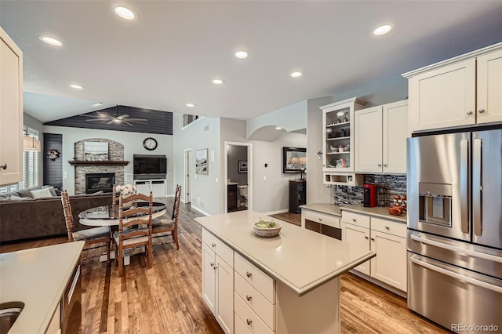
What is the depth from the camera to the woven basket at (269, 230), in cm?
172.3
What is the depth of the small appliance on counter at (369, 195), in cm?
292.8
